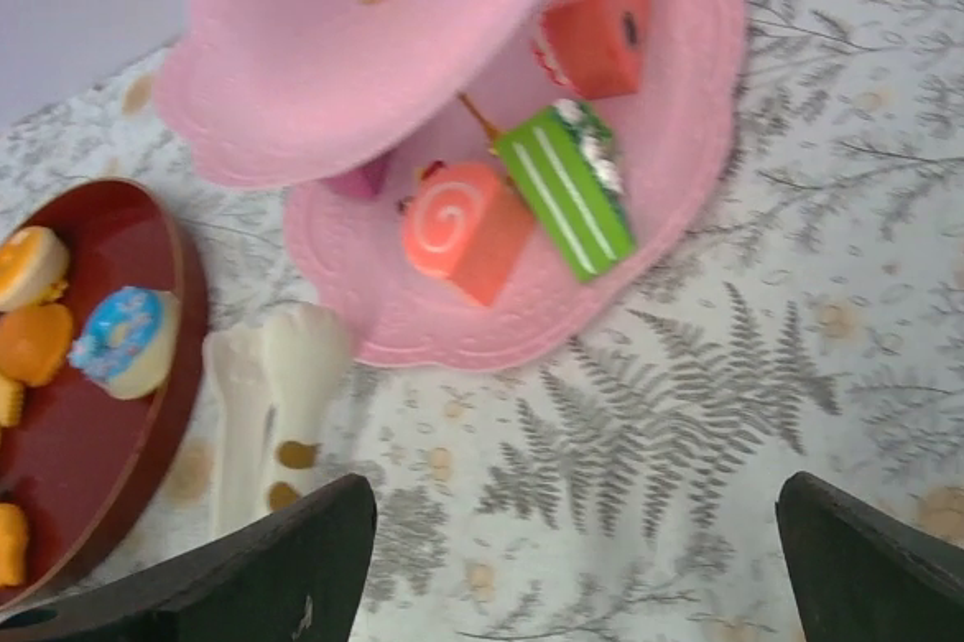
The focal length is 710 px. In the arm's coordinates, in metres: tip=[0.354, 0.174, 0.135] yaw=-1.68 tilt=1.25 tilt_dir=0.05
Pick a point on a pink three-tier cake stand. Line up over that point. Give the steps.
Pink three-tier cake stand: pixel (308, 86)
Where the gripper would land: (739, 560)
Offset right in the image ≈ -0.127 m
Offset up in the image ≈ 0.177 m
Image right, in the arm's axes = (cos(yaw), sin(yaw)) = (cos(-1.68), sin(-1.68)) = (-0.109, -0.994)
Image up, in the arm's axes = (-sin(yaw), cos(yaw)) = (0.994, -0.109)
Move = offset right × image right + offset up × image up = -0.127 × (-0.109, -0.994) + 0.177 × (0.994, -0.109) = (0.190, 0.107) m
New position = tip + move = (0.354, 0.174) + (0.190, 0.107) = (0.544, 0.281) m
Length of the move = √(0.190² + 0.107²) = 0.218 m
Lined up to begin with (within 0.02 m)? 0.218 ≥ 0.02, so no
